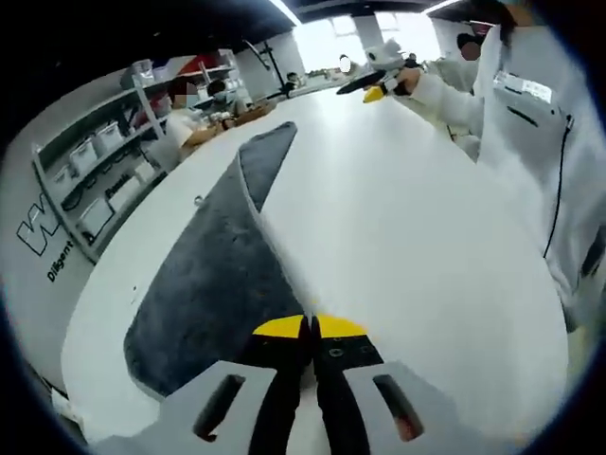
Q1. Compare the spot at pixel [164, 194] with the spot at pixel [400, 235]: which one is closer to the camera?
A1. spot at pixel [400, 235]

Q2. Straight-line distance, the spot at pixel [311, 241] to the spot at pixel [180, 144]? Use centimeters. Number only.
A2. 144.6

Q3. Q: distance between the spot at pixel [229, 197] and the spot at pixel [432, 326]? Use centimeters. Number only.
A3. 35.4

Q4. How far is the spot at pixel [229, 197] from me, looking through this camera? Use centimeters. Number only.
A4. 34.7

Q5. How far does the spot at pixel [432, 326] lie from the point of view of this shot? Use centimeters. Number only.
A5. 11.4

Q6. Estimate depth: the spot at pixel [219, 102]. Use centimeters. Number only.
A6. 186.4

